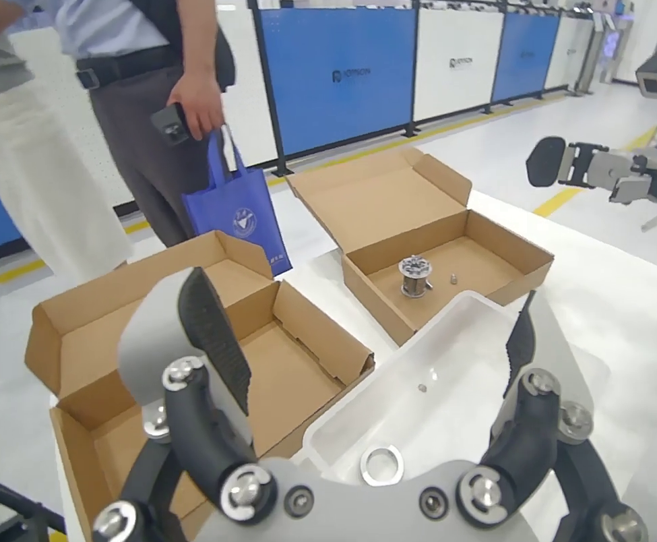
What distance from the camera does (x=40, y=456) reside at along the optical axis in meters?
0.99

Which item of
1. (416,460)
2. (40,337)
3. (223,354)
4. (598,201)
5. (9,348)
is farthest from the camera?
(598,201)

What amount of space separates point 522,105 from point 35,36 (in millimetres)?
4032

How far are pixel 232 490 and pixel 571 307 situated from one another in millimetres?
631

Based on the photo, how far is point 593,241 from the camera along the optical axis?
647mm

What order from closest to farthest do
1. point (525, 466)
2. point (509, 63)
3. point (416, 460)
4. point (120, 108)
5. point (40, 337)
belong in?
point (525, 466)
point (416, 460)
point (40, 337)
point (120, 108)
point (509, 63)

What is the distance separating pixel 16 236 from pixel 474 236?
7.622ft

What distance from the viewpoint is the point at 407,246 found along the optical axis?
2.083ft

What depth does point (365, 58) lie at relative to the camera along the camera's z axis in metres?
2.19

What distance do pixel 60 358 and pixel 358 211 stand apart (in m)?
0.55

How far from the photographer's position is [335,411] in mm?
331

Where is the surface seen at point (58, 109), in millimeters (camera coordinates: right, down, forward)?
(-1329, -793, 1625)

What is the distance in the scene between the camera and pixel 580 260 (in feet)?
1.97

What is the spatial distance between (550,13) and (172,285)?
4.52m

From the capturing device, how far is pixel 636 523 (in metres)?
0.06

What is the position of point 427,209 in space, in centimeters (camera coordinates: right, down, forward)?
(20.6, -12.7, 66.0)

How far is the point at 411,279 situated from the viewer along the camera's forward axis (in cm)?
53.6

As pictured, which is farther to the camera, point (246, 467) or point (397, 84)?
point (397, 84)

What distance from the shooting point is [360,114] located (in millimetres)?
2399

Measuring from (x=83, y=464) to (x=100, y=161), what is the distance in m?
1.98

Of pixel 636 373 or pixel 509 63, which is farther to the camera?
pixel 509 63

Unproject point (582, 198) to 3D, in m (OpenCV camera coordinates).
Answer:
(1.561, -0.451, 1.834)

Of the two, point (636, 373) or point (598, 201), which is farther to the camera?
point (598, 201)
